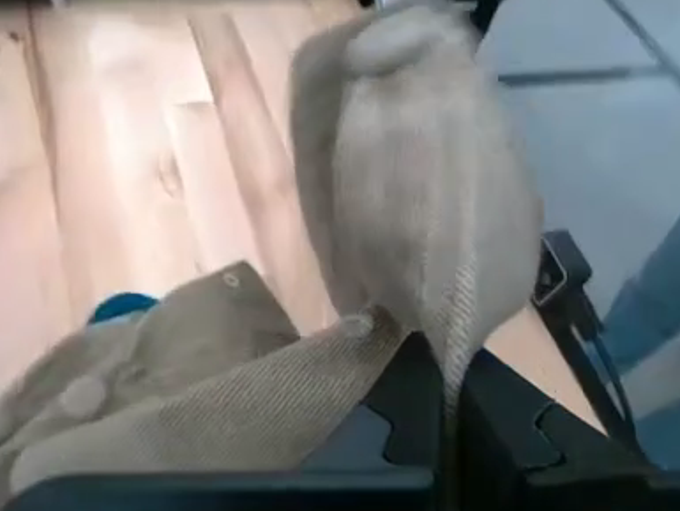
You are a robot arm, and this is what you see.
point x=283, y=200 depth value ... 48.3 centimetres.
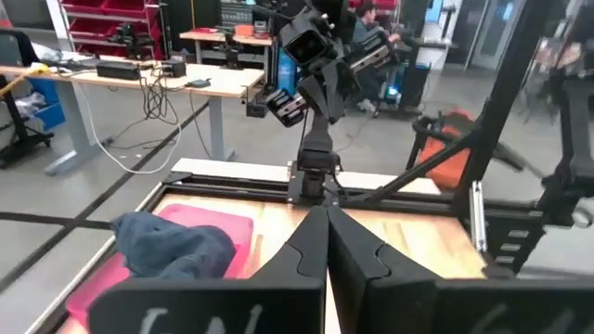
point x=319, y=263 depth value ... 6.6 centimetres.
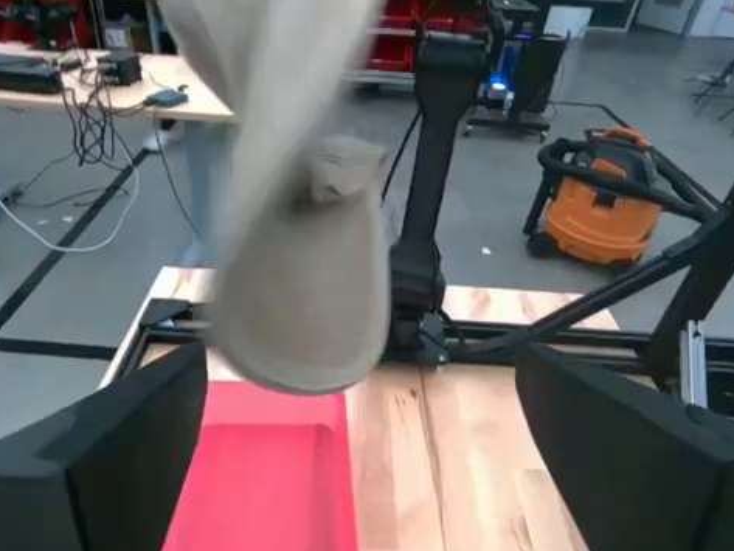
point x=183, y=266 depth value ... 230.5 centimetres.
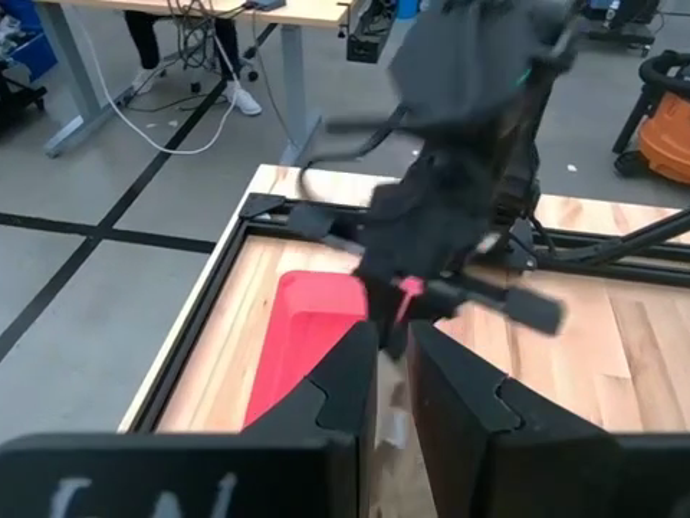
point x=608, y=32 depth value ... 344.4 centimetres.
